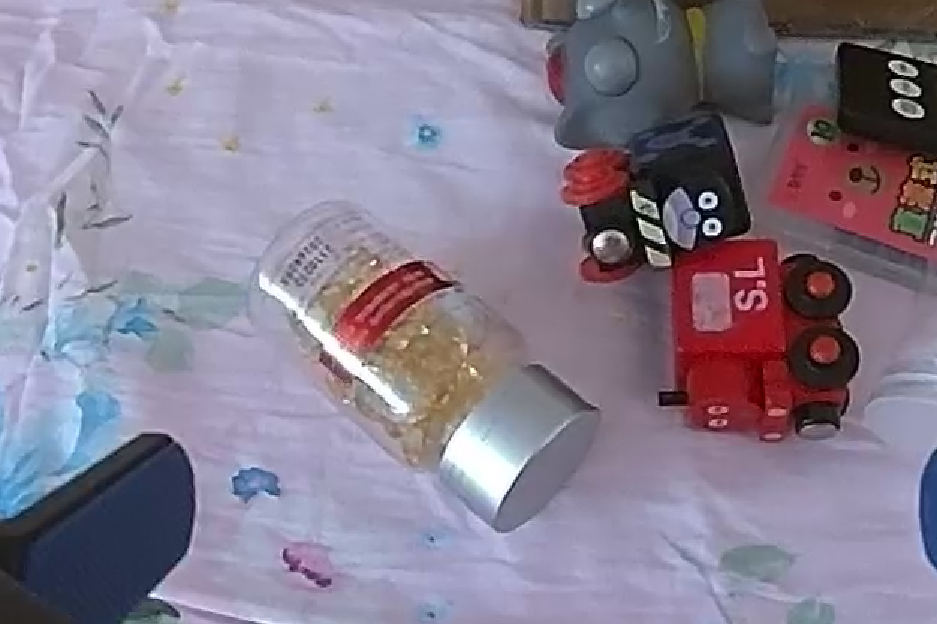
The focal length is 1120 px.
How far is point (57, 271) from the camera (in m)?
0.323
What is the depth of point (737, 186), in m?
0.304
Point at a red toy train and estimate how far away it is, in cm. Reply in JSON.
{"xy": [752, 338], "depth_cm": 28.5}
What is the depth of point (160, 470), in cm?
13.0
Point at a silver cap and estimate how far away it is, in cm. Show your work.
Pixel: (520, 448)
Opposite edges: (469, 505), (567, 388)
Span in the image = sqrt((567 - 469)^2 + (505 - 388)^2) = 153 px
Actual span: about 3.6 cm
Distance = focal length * actual span / span in the image = 1120 * 3.6 / 153 = 26.4 cm
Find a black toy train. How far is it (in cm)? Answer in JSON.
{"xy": [669, 204], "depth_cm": 29.5}
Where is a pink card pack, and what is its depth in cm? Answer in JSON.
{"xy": [903, 211], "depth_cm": 33.3}
